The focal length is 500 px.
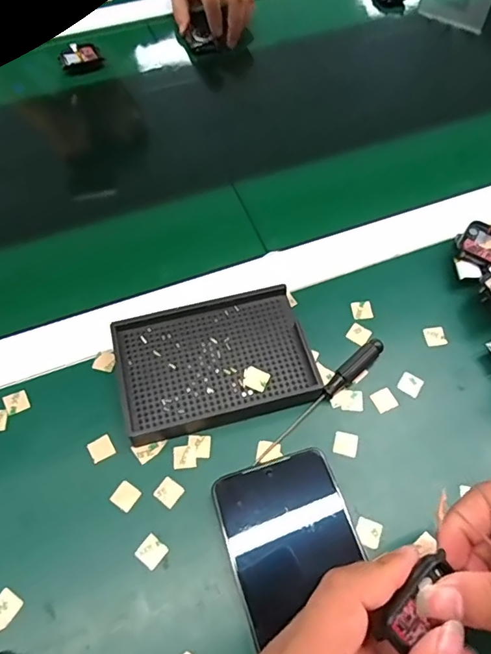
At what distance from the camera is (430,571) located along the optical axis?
0.740 feet

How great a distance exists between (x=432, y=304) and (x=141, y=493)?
26.3cm

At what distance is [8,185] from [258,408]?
2.814ft

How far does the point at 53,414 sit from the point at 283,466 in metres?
0.168

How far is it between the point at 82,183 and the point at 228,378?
2.703 feet

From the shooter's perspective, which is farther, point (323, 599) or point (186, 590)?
point (186, 590)

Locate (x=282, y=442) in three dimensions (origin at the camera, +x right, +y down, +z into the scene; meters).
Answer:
(0.026, 0.080, 0.346)

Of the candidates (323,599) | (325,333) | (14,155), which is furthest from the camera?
(14,155)

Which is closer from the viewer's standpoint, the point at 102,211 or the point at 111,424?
the point at 111,424

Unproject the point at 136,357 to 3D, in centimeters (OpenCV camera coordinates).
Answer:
(-7.9, 2.2, 36.4)

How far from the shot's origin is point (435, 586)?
0.732ft

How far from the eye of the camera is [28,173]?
991 millimetres

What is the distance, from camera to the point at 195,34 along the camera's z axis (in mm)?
593

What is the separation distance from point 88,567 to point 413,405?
243mm

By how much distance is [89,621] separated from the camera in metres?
0.293

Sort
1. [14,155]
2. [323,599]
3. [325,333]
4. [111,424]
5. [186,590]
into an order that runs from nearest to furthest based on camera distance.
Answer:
[323,599] < [186,590] < [111,424] < [325,333] < [14,155]

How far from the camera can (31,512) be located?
0.325 m

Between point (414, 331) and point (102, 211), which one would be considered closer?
point (414, 331)

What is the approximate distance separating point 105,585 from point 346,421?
188 millimetres

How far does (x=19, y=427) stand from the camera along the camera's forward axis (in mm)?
354

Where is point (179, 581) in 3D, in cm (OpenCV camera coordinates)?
(-4.0, 15.5, 30.4)

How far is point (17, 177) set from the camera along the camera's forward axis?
0.983 metres

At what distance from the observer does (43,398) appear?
365 millimetres
